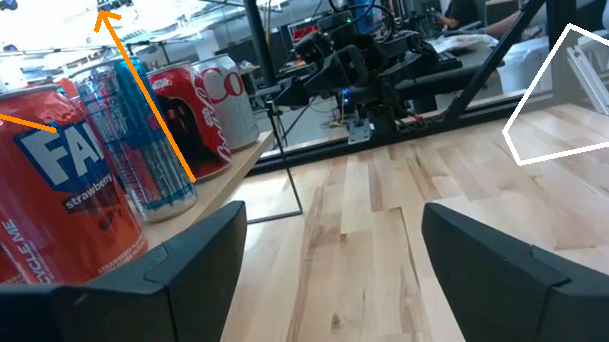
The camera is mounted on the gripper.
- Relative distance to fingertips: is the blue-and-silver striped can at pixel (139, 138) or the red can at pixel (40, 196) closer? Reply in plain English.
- closer: the red can
